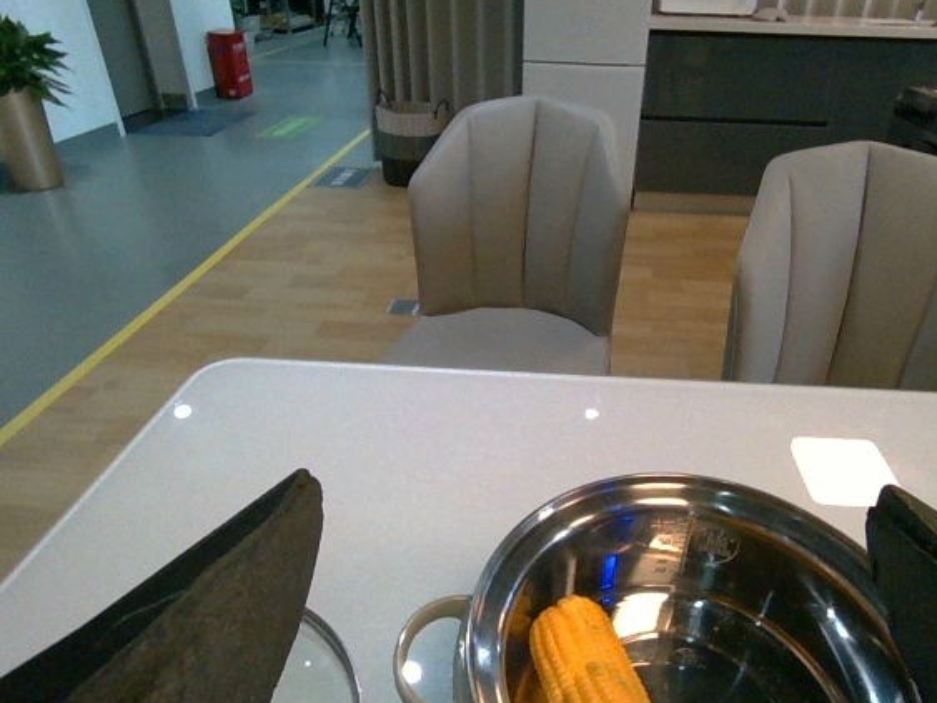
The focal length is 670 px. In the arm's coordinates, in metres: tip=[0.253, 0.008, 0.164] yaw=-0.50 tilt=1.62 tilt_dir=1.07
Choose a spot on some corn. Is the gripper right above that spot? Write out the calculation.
Corn: at (591, 682)
Where the gripper would land: below the picture
Offset right in the picture: about 0.027 m
Offset up in the picture: about 0.144 m
Picture right, in the arm's axes = (cos(yaw), sin(yaw)) = (cos(-0.50), sin(-0.50)) = (0.878, -0.479)
Picture up, in the arm's axes = (-sin(yaw), cos(yaw)) = (0.479, 0.878)
Move = offset right * picture right + offset up * picture up = 0.027 * (0.878, -0.479) + 0.144 * (0.479, 0.878) = (0.093, 0.113) m
Target = tip + move = (0.253, 0.008) + (0.093, 0.113) = (0.346, 0.121) m
Distance to move = sqrt(0.093^2 + 0.113^2) = 0.146 m
Lined up (within 0.02 m)? 0.146 >= 0.02, so no
